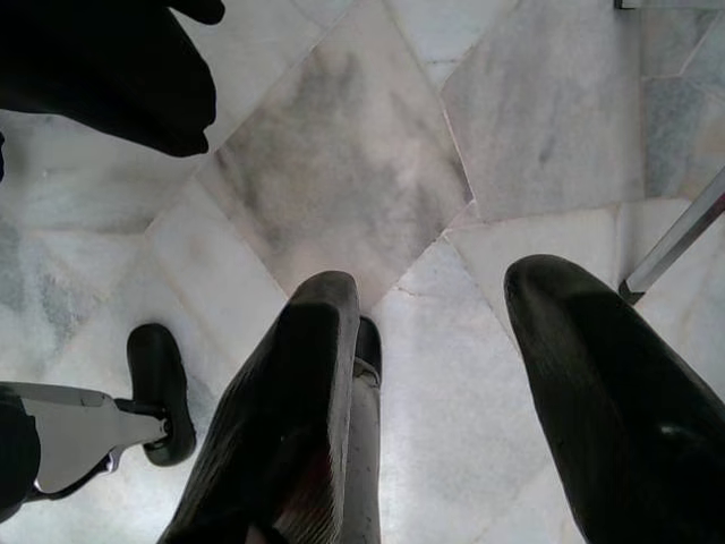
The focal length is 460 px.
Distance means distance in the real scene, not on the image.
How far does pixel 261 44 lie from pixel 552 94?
419 millimetres

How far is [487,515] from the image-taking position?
64.0 cm

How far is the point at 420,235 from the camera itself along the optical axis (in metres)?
0.641

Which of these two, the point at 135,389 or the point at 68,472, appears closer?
the point at 68,472

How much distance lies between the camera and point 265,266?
0.645m

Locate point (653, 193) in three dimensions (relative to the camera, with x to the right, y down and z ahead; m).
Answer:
(0.413, -0.102, 0.640)

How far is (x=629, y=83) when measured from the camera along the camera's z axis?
0.642 metres

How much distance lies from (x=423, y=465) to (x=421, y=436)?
4.0 centimetres

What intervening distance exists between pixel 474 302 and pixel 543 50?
370 millimetres

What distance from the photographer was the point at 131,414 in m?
0.513

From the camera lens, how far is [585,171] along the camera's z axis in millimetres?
641

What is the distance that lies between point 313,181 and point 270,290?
0.541 ft

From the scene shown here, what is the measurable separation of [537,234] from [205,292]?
47.5 cm

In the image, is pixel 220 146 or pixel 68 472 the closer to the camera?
pixel 68 472

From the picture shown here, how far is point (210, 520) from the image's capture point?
9.0 cm

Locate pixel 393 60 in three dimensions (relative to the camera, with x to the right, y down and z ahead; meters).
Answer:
(0.047, -0.290, 0.645)

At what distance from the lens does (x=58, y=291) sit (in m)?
0.648

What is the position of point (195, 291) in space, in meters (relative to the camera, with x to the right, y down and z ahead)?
(-0.234, 0.037, 0.645)

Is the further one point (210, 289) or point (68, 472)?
point (210, 289)

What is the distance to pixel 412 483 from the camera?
0.641m

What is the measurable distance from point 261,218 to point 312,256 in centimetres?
9.0
